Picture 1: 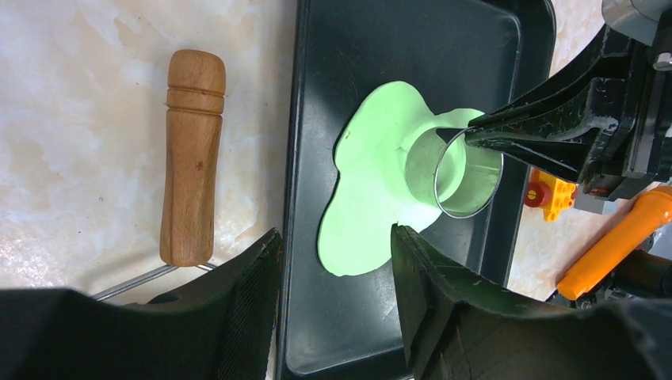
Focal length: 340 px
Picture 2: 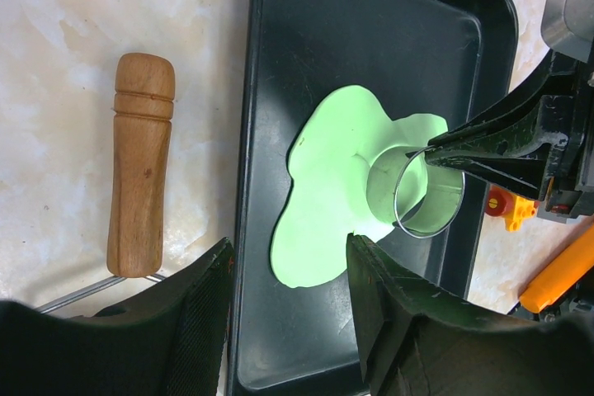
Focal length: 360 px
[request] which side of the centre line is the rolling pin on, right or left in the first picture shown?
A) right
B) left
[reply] B
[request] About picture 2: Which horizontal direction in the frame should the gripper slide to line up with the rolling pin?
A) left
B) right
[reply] A
